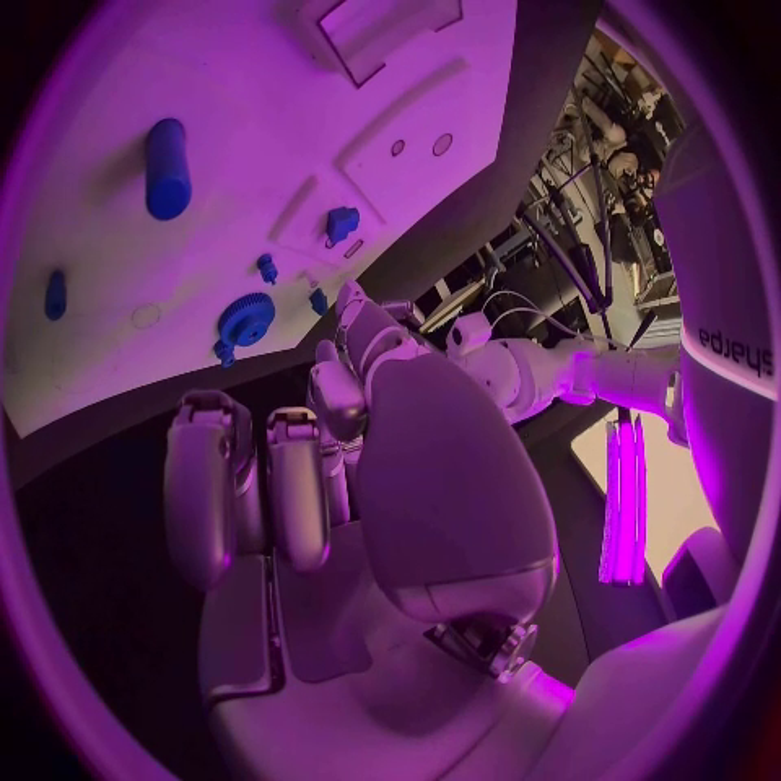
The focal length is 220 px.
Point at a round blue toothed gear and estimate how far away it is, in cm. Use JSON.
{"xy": [248, 318], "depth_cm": 18.0}
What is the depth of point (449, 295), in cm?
156.8
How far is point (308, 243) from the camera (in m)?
0.164
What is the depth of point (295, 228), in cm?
14.1
